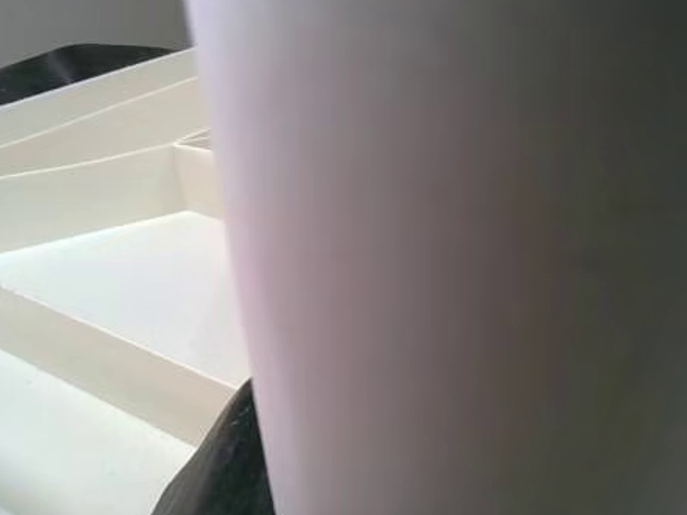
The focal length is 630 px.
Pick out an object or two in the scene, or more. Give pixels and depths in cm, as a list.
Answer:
- leg (523,272): 4.5 cm

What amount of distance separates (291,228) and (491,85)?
2.0 centimetres

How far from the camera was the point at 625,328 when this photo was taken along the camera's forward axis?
0.152 feet

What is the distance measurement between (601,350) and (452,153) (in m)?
0.02

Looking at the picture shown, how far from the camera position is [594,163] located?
4.1 cm

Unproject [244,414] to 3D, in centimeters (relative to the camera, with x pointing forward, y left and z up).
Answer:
(7.0, 1.1, -1.7)

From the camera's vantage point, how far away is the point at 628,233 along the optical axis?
0.141 feet

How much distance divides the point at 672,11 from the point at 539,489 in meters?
0.04

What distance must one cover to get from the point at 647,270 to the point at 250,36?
0.114 ft

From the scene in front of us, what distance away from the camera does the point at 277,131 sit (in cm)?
5.1

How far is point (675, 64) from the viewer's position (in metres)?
0.04

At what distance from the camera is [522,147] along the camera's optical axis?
4.2 cm

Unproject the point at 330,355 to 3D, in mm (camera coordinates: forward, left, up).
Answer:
(55, 1, -8)

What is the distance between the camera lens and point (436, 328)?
49 mm

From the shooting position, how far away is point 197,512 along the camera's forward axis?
6.0 cm
